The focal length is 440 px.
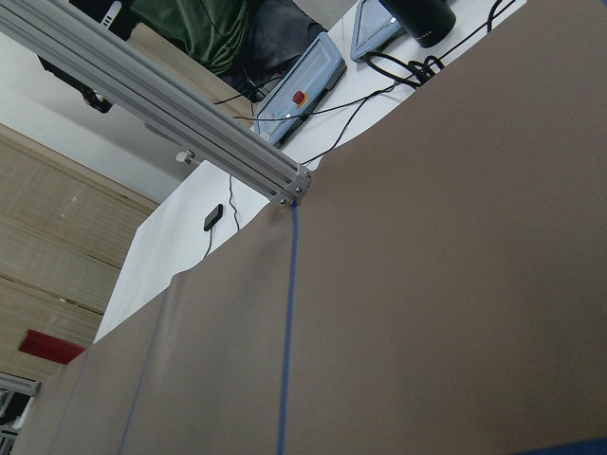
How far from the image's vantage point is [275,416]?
44.9 cm

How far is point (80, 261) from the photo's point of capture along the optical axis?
2.211m

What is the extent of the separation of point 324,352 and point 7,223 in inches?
85.24

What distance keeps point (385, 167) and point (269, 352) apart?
253 millimetres

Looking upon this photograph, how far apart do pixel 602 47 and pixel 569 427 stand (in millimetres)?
293

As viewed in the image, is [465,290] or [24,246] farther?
[24,246]

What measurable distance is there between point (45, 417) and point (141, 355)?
0.543 meters

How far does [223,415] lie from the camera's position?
52.2 cm

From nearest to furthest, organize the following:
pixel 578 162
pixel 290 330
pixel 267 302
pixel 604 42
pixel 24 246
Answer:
pixel 578 162 < pixel 604 42 < pixel 290 330 < pixel 267 302 < pixel 24 246

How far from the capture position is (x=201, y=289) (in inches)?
29.32

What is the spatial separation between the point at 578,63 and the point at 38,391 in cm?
155.1

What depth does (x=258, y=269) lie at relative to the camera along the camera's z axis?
2.039 feet

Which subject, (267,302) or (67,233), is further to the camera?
(67,233)

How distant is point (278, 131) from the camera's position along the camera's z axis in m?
1.034

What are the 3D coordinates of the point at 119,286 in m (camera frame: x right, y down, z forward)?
(-0.672, 0.222, 1.599)

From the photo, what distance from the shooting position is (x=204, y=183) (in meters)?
1.401

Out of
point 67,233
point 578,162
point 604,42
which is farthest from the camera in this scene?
point 67,233

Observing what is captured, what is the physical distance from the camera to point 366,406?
1.207 feet

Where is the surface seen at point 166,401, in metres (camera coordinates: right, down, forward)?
(-0.204, 0.261, 0.651)

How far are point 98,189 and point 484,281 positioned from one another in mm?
2538

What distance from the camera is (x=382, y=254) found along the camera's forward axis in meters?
0.439

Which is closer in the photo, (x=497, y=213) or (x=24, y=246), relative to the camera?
(x=497, y=213)

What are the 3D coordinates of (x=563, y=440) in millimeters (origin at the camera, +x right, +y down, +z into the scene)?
(149, 123, 250)
